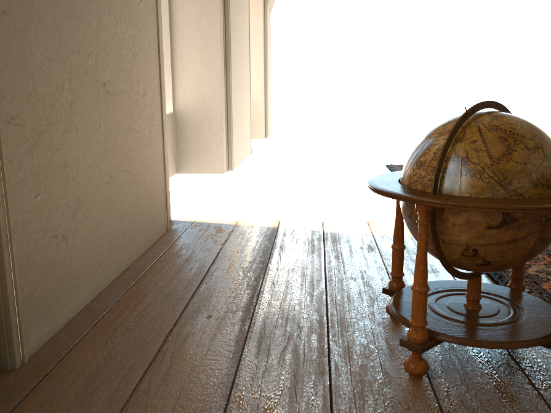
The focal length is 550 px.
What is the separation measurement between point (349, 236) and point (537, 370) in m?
2.95

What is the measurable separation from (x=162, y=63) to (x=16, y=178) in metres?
3.46

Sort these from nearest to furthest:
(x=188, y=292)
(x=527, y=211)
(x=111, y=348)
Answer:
(x=527, y=211) < (x=111, y=348) < (x=188, y=292)

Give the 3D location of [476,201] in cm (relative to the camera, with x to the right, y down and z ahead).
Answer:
(95, -2, 256)

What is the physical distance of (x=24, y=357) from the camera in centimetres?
310

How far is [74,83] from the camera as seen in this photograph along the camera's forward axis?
12.2ft

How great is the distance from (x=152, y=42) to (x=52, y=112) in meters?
2.30

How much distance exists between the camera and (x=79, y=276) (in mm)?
3833

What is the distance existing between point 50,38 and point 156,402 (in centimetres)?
227

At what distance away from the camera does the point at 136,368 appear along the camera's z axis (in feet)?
9.90

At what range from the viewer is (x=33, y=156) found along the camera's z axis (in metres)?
3.20

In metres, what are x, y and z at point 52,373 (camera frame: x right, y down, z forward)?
(-1.21, 0.91, 2.97)

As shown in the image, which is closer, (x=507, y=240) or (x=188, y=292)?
(x=507, y=240)

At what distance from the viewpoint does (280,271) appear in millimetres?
4655

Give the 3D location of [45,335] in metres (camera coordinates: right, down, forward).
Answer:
(-1.40, 0.79, 3.36)

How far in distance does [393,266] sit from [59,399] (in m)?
2.12

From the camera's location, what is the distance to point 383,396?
108 inches

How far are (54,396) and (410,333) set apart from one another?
1.84 meters

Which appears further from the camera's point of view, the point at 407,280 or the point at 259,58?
the point at 259,58

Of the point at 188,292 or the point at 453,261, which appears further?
the point at 188,292

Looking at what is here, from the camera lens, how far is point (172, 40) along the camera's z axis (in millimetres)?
9890

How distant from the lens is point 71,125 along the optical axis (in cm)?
369

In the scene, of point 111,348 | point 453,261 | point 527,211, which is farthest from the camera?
point 111,348
